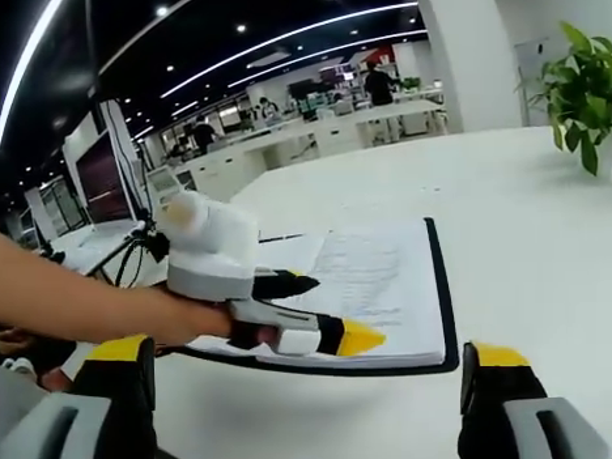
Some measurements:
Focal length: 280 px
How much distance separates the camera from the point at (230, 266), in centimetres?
18.5 cm
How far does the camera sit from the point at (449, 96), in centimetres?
240.6 cm
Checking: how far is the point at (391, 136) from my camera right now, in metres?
4.404 m
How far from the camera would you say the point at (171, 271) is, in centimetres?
17.8 cm
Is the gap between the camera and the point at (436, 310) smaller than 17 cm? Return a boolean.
false
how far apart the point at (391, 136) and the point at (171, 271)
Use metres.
4.791 m
